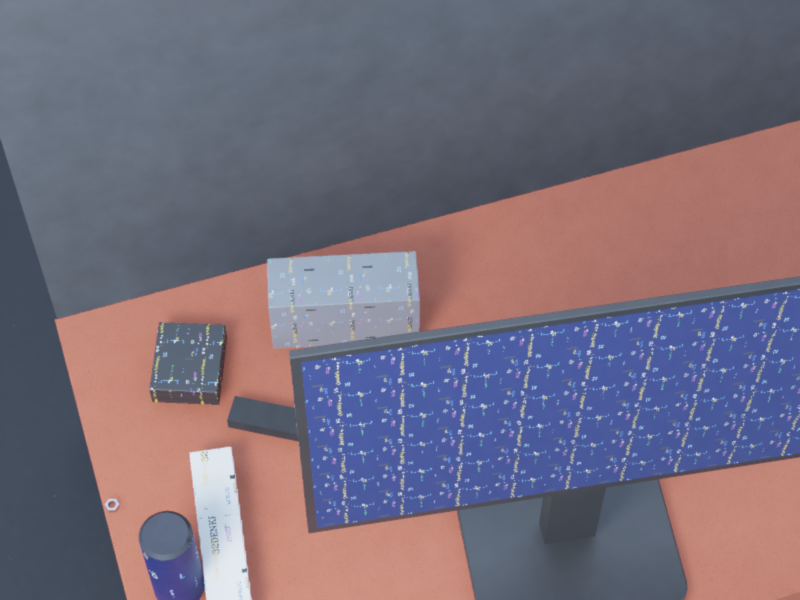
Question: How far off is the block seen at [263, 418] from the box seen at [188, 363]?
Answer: roughly 0.3 feet

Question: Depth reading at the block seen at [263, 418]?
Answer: roughly 6.3 feet

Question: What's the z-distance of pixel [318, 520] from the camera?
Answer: roughly 5.5 feet

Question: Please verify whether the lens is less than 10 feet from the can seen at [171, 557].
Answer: yes

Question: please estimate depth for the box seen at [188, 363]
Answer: roughly 6.4 feet

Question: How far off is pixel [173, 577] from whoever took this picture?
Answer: roughly 5.7 feet

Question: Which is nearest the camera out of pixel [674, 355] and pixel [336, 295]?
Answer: pixel [674, 355]

